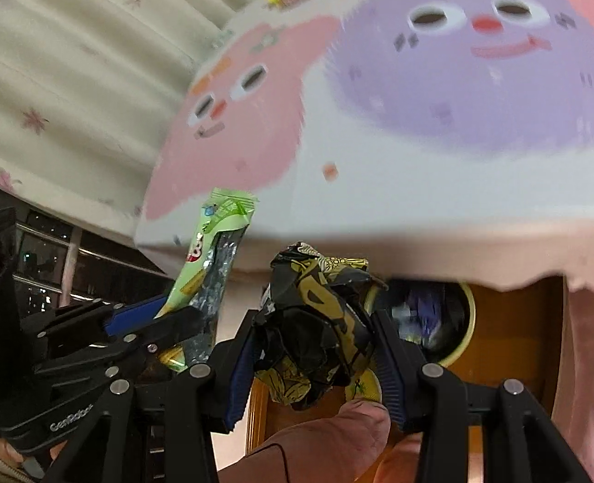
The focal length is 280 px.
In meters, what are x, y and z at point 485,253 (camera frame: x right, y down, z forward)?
(0.118, 0.008, 0.148)

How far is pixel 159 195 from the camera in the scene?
1.267ft

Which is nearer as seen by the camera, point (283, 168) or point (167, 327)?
point (167, 327)

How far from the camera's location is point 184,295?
16.7cm

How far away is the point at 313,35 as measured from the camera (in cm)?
29.6

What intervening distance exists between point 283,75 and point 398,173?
21.1cm

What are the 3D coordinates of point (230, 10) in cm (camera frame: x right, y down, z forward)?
(-22.3, -70.7, 63.4)

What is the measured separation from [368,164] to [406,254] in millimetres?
70

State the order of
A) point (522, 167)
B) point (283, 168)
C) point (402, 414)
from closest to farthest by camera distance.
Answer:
point (402, 414), point (522, 167), point (283, 168)

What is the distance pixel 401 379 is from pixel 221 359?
56mm

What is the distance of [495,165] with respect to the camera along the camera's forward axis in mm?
138

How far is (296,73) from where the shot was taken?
282mm

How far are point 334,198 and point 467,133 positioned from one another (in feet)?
0.351

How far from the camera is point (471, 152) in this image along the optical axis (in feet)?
0.491

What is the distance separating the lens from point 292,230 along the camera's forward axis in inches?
8.48

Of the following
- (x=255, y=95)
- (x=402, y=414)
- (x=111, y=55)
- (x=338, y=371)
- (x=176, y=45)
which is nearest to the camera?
(x=402, y=414)

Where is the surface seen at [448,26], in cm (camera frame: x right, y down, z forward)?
(14.2, -20.9, 18.2)

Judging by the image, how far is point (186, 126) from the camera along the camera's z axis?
1.353 feet

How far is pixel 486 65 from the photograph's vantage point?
6.05 inches

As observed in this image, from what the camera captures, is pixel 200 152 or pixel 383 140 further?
pixel 200 152

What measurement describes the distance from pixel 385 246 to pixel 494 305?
660mm

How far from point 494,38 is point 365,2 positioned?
7.78 inches
